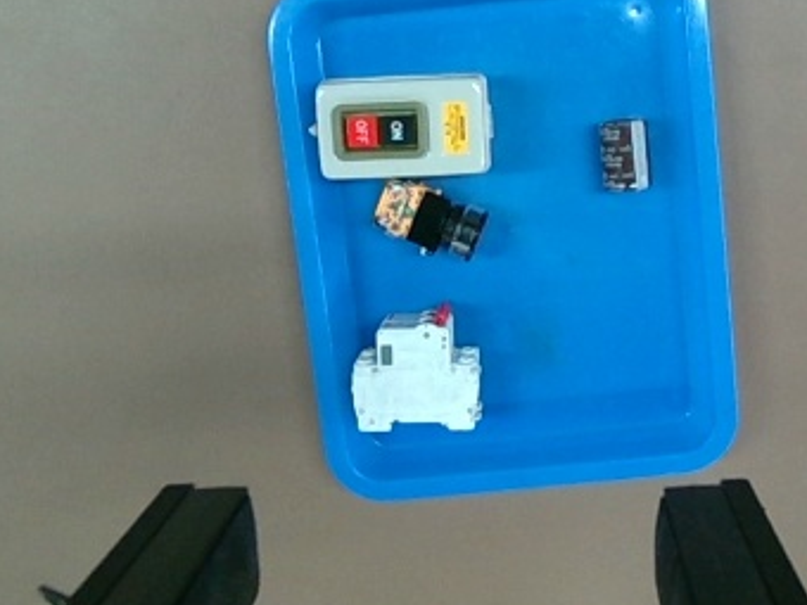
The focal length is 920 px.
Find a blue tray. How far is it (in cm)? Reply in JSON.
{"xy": [589, 295], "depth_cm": 59.6}
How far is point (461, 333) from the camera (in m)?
0.601
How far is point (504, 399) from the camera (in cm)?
60.7
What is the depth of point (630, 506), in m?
0.617
